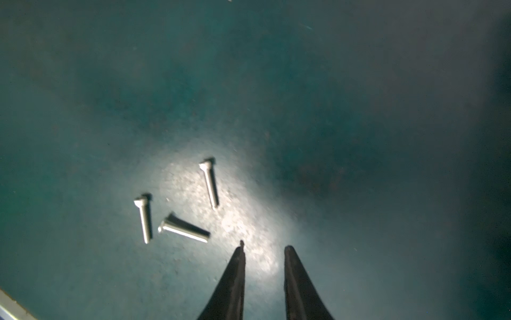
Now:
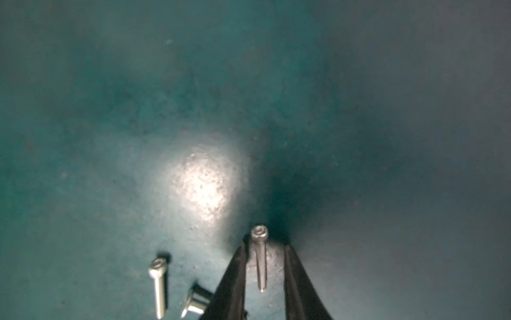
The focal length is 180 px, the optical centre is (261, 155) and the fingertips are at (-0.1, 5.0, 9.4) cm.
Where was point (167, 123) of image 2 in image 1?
[139, 99]
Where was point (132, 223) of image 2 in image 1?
[122, 172]
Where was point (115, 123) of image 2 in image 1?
[106, 104]
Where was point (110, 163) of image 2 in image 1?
[105, 132]
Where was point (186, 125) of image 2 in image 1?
[150, 99]
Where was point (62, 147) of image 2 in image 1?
[75, 125]
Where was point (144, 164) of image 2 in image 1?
[127, 129]
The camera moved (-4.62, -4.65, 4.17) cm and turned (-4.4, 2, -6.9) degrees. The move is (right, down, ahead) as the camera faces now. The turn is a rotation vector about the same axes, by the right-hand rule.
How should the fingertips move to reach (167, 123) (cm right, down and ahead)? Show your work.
Same point in image 1: (139, 99)
Lens distortion: small
With the camera's turn undone = (139, 99) rotated by (4.4, -2, 6.9) degrees = (135, 66)
Disparity in y = 66 - 123 = -57 px
Pixels from centre = 66 - 155 = -89 px
Depth = (focal length × move down - pixels from centre × move ahead) / disparity = (180 × (-4.65) - (-89) × 4.17) / (-57) = (-837 - (-371.13)) / (-57) = -465.87 / (-57) = 8.2 cm
Right of the camera = (x - centre x) × depth / focal length = (167 - 261) × 8.2 / 180 = -4.3 cm
Down from the camera = (y - centre y) × depth / focal length = (123 - 155) × 8.2 / 180 = -1.5 cm
From the fingertips = (right, down, depth) - fingertips = (-4.3, -1.5, 8.2) - (-0.1, 5.0, 9.4) = (-4.2, -6.5, -1.2) cm
If I closed now, would that point be between the fingertips? no
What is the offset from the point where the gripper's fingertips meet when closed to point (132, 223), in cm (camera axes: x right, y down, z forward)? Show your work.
Same point in image 1: (122, 172)
Lens distortion: small
With the camera's turn undone = (122, 172) rotated by (4.4, -2, 6.9) degrees = (112, 141)
Disparity in y = 141 - 223 = -82 px
Pixels from centre = 141 - 155 = -14 px
Depth = (focal length × move down - pixels from centre × move ahead) / disparity = (180 × (-4.65) - (-14) × 4.17) / (-82) = (-837 - (-58.38)) / (-82) = -778.62 / (-82) = 9.5 cm
Right of the camera ≈ -6.9 cm
Down from the camera ≈ 3.4 cm
From the fingertips = (right, down, depth) - fingertips = (-6.9, 3.4, 9.5) - (-0.1, 5.0, 9.4) = (-6.8, -1.6, 0.1) cm
If I closed now, would that point be between the fingertips? no
